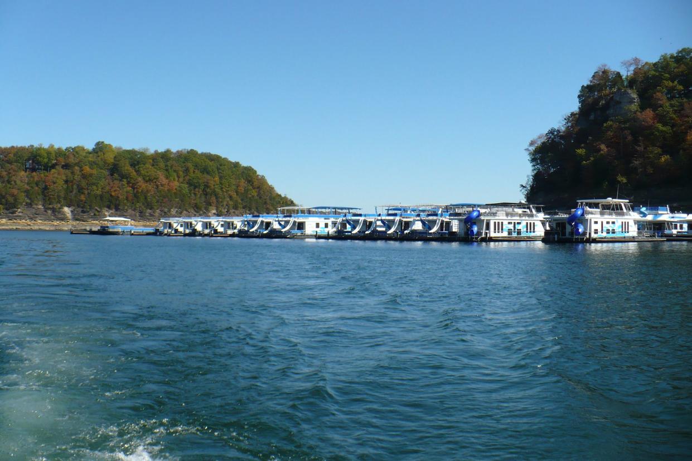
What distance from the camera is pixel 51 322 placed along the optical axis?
714 inches

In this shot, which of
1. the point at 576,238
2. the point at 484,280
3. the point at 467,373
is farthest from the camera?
the point at 576,238

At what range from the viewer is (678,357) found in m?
14.5

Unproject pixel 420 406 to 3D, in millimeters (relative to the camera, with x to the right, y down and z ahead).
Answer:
(1499, 3555, 10852)

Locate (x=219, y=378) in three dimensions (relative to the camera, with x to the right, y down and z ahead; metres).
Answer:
(-2.95, 3.47, 12.53)

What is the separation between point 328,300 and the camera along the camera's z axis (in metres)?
24.6

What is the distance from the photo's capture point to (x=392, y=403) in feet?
36.0

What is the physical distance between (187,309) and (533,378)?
13783 mm

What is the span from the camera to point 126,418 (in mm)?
10078

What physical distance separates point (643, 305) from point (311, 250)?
136 ft

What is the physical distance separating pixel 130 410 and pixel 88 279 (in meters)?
23.0

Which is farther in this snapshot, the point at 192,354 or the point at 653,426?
the point at 192,354

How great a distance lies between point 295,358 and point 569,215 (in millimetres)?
67832

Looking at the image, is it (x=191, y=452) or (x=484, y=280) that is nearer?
(x=191, y=452)

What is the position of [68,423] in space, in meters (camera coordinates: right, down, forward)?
(-5.07, 3.53, 9.80)

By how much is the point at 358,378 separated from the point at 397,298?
12.4 meters

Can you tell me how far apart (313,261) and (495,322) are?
27.5 metres

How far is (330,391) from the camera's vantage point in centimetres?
1156

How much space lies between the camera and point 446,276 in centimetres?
3391

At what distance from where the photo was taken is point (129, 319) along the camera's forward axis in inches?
753

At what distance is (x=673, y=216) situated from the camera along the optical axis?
7862 cm

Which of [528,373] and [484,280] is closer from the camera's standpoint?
[528,373]

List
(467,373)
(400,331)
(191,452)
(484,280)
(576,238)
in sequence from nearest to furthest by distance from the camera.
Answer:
1. (191,452)
2. (467,373)
3. (400,331)
4. (484,280)
5. (576,238)
